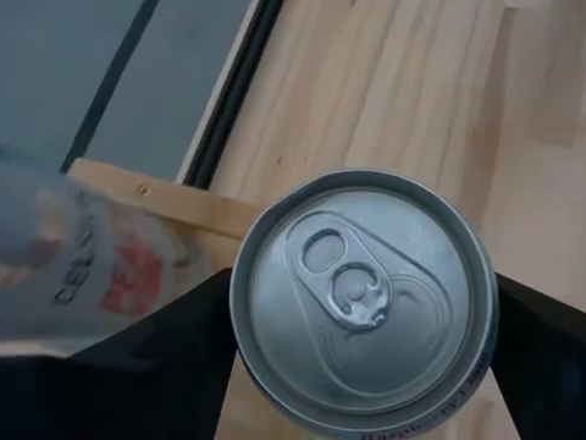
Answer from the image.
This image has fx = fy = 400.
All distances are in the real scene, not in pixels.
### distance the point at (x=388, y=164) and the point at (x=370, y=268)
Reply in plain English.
The direct distance between the point at (x=388, y=164) and the point at (x=370, y=268) works out to 12.9 in.

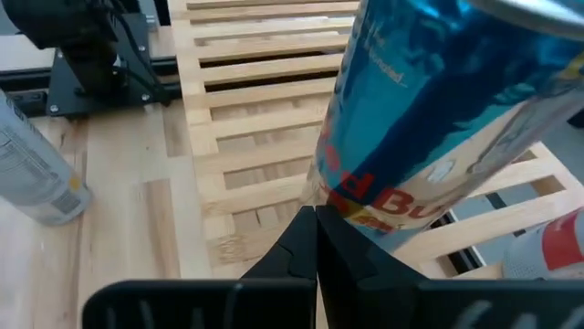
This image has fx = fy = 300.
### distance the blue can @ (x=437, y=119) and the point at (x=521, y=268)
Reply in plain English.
The direct distance between the blue can @ (x=437, y=119) and the point at (x=521, y=268) works out to 5.0 in.

